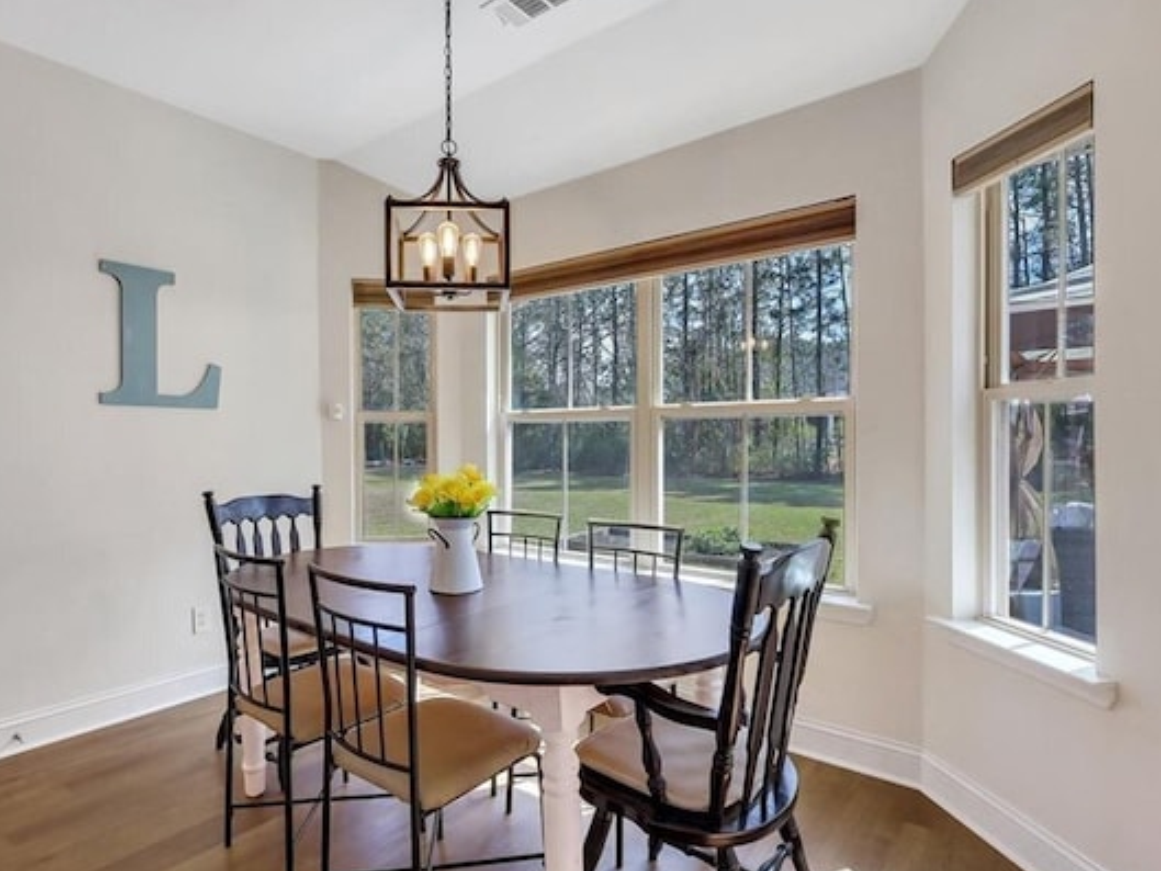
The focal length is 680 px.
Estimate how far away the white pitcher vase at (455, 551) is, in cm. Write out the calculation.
Endpoints: (455, 518), (455, 595)
True span ≈ 23.9 cm
Apparent span = 595 - 518 = 77 px
Distance = focal length × true span / apparent span = 680 × 23.9 / 77 = 211.1 cm
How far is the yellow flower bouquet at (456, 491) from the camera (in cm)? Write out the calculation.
Endpoints: (408, 496), (495, 495)
True span ≈ 26.1 cm
Apparent span = √((495 - 408)² + (496 - 495)²) = 87 px
Distance = focal length × true span / apparent span = 680 × 26.1 / 87 = 204.0 cm
